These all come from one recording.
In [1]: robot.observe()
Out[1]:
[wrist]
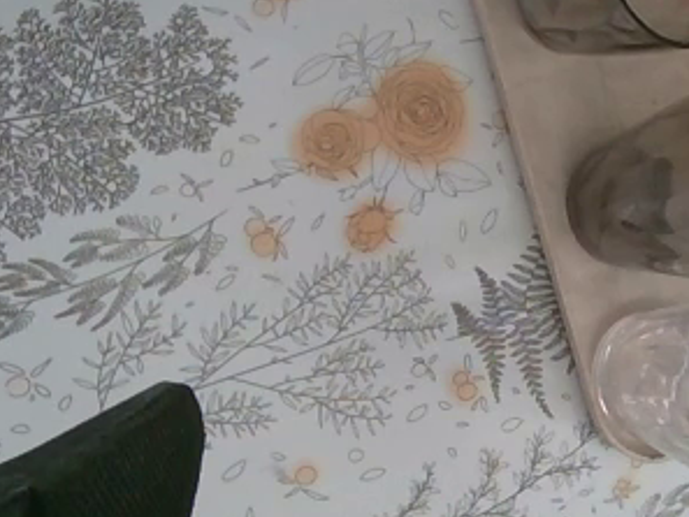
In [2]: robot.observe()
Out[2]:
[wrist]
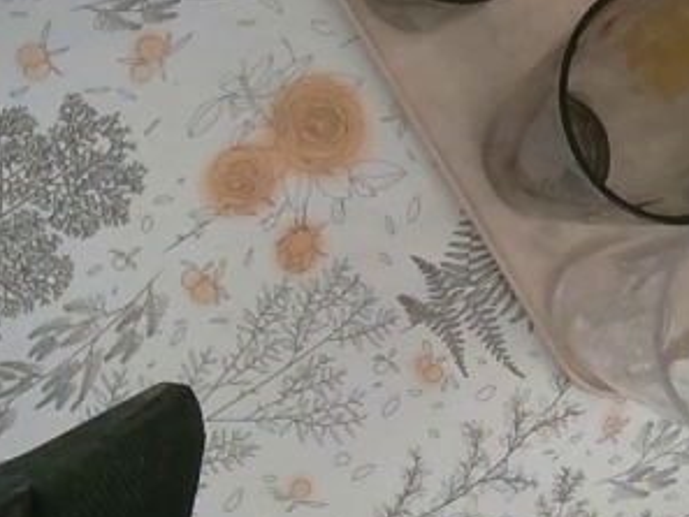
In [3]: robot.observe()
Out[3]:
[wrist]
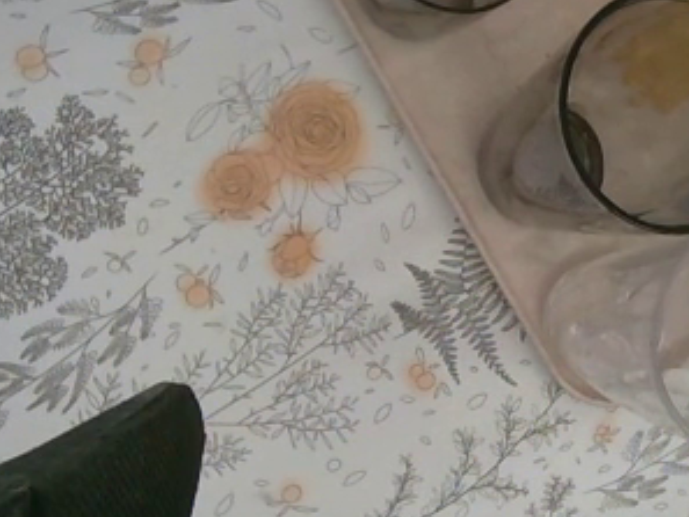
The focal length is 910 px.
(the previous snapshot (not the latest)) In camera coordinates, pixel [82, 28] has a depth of 407 millimeters.
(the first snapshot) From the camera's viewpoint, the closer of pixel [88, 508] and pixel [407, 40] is pixel [88, 508].
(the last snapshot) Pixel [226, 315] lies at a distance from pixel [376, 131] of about 108 millimeters.
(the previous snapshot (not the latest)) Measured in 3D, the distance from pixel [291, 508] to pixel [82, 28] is 227 millimeters.
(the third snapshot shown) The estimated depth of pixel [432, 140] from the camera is 422 millimeters.
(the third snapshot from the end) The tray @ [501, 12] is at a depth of 408 millimeters.
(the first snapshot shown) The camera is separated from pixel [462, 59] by 406 millimeters.
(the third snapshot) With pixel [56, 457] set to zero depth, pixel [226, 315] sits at 299 millimeters.
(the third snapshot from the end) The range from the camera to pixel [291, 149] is 387 millimeters.
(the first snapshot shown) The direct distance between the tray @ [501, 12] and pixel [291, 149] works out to 115 millimeters.
